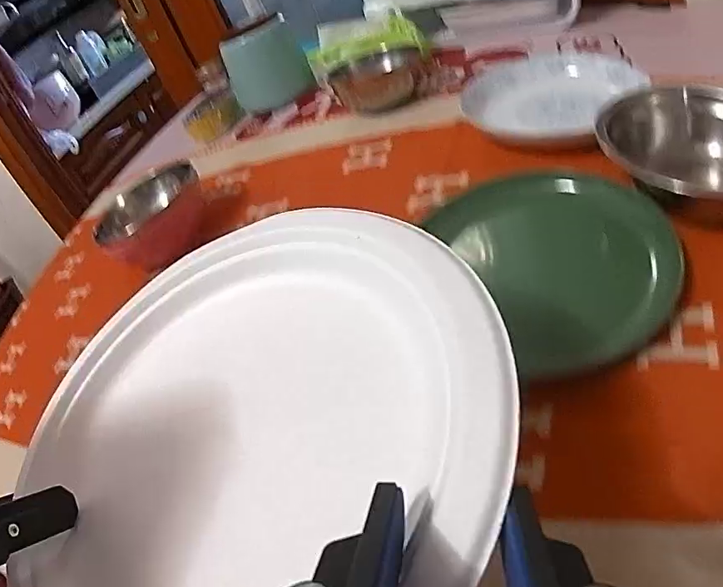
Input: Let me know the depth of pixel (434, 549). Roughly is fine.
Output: Roughly 10 cm.
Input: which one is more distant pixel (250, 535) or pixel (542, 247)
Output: Pixel (542, 247).
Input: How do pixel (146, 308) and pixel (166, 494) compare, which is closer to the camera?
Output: Pixel (166, 494).
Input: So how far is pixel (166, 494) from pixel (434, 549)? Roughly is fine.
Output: Roughly 12 cm.
